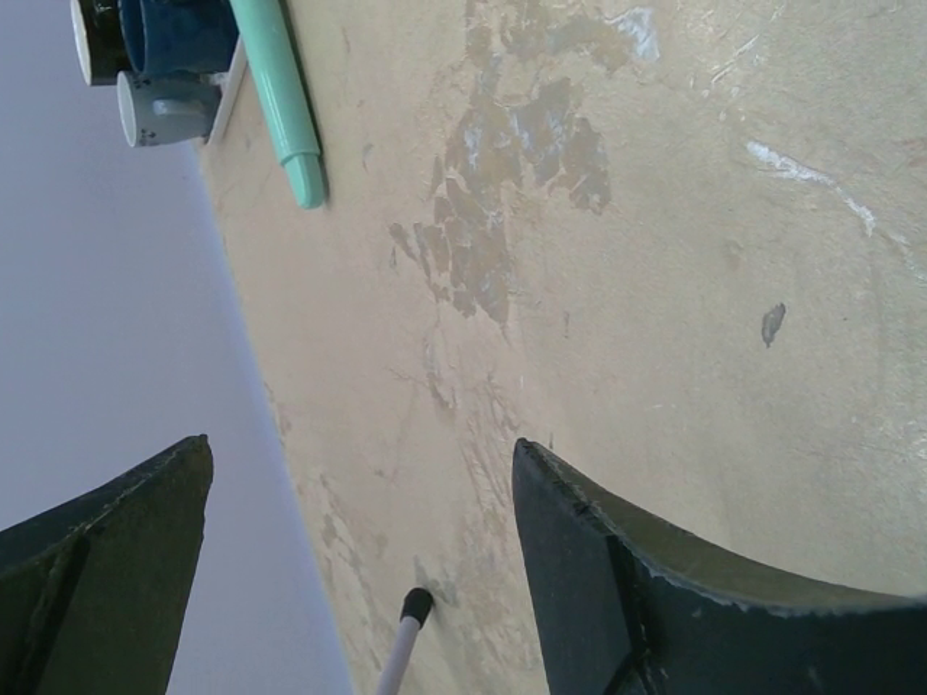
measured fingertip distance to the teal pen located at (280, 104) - 0.361 m
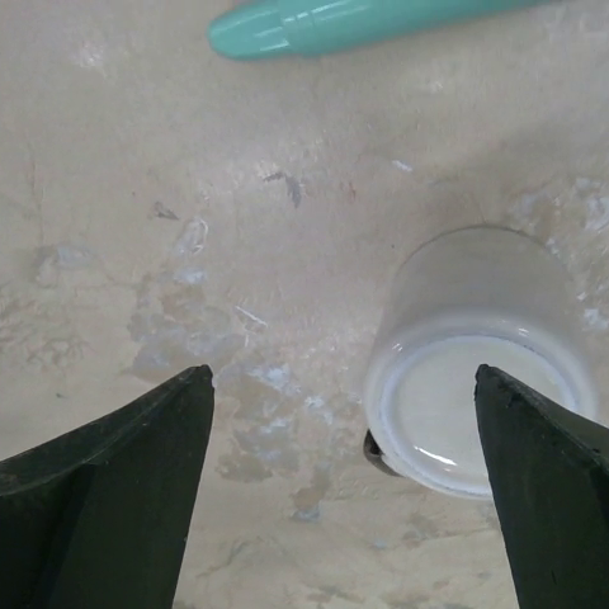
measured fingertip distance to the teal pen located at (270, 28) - 0.154 m
